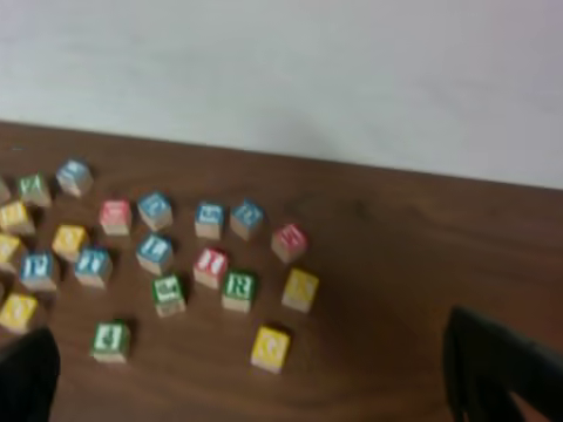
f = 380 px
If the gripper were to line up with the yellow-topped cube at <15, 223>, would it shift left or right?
left

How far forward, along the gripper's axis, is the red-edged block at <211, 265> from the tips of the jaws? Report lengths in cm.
28.8 cm

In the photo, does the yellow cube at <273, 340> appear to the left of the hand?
no

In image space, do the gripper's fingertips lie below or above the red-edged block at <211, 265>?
below

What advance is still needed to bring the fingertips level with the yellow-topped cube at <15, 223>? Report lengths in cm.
32.9 cm

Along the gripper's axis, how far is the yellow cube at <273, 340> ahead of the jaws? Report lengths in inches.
8.6 in

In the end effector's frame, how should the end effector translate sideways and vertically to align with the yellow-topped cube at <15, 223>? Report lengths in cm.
left: 27.0 cm / down: 13.1 cm

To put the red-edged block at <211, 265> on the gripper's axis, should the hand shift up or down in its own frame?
down

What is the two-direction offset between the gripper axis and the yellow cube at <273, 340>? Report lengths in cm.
right: 3.2 cm / down: 20.4 cm

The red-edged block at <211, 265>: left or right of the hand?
left

